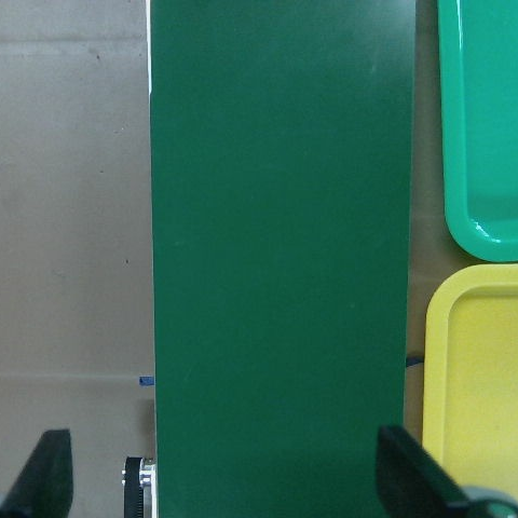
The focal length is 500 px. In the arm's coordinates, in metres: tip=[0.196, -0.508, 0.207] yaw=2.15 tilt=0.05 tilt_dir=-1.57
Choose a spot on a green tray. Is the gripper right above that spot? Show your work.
Green tray: at (482, 32)
Where the gripper would land: (216, 341)
Offset right in the image ~ 0.184 m
Offset up in the image ~ 0.197 m
Image right, in the arm's axes = (cos(yaw), sin(yaw)) = (cos(2.15), sin(2.15)) = (-0.547, 0.837)
Image up, in the arm's axes = (-sin(yaw), cos(yaw)) = (-0.837, -0.547)
Move = offset right * image right + offset up * image up = 0.184 * (-0.547, 0.837) + 0.197 * (-0.837, -0.547) = (-0.266, 0.046) m
Goal = tip + move = (0.196, -0.508) + (-0.266, 0.046) = (-0.070, -0.462) m
Length of the move = sqrt((-0.266)**2 + 0.046**2) = 0.270 m
Lined up (within 0.02 m)? 0.270 >= 0.02, so no
